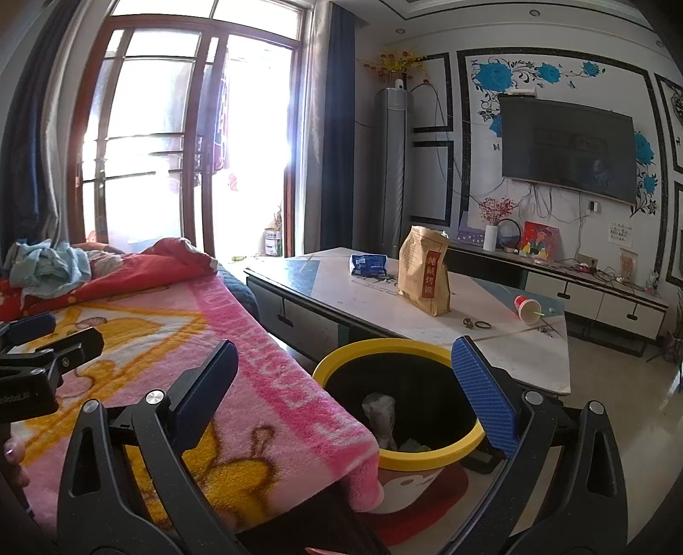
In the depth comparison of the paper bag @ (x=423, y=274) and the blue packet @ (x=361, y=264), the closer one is the paper bag.
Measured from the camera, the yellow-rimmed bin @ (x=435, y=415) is 43 centimetres away.
